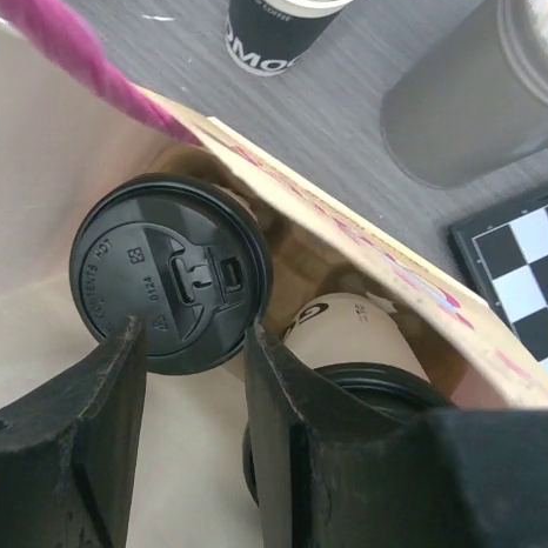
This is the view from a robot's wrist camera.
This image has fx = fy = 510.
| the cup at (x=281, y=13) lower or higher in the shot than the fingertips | Higher |
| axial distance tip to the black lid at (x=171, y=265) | 4.2 centimeters |
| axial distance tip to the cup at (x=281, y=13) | 24.3 centimeters |
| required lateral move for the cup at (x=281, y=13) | Right |
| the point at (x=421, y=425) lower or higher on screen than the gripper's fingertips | Lower |
